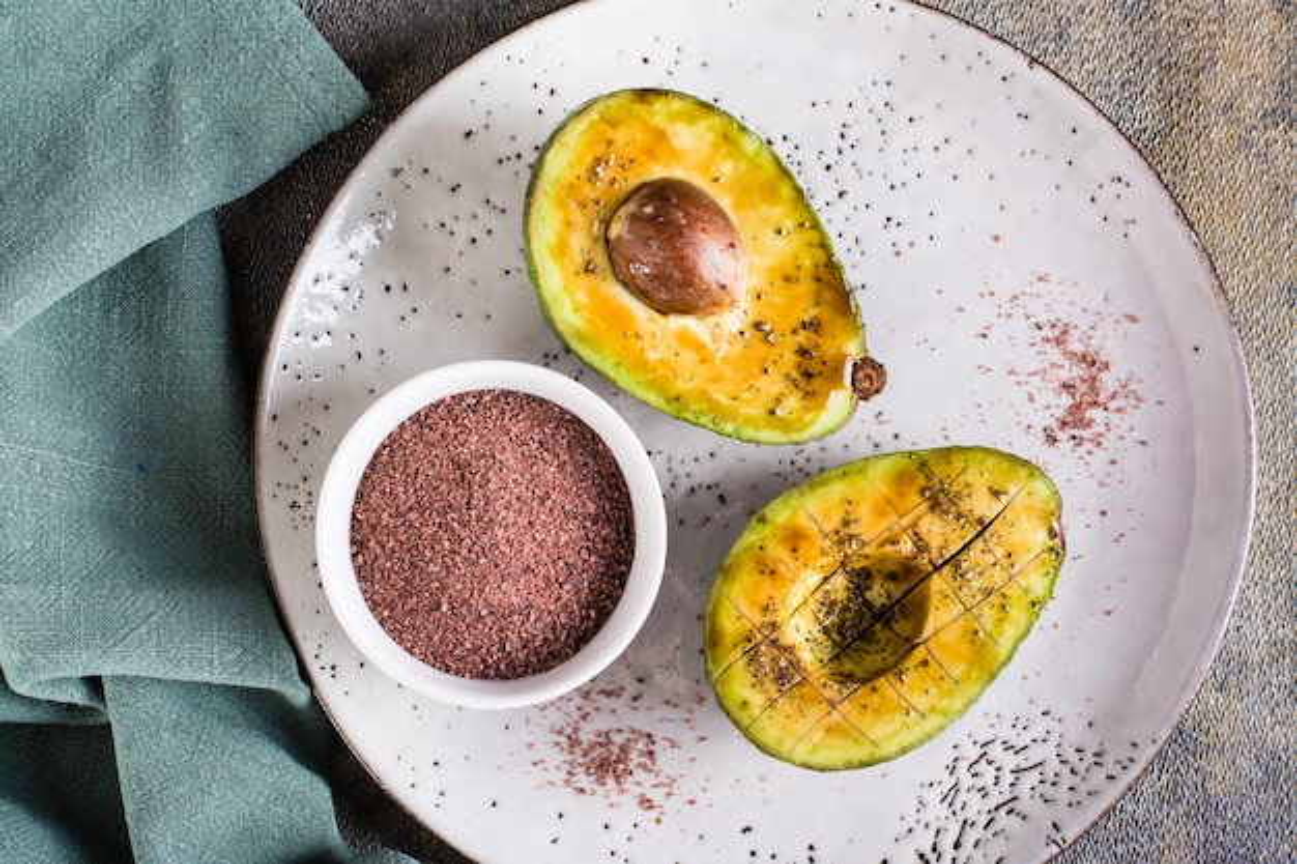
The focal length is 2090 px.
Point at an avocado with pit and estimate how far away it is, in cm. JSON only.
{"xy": [695, 268], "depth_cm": 48.7}
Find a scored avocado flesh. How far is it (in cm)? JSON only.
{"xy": [879, 601], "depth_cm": 52.4}
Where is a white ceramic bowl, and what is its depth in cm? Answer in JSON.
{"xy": [344, 568], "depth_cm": 51.8}
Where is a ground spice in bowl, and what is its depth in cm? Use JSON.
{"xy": [492, 533], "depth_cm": 51.8}
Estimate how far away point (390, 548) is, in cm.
52.2
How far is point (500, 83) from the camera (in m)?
0.54
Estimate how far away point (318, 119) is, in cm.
53.6
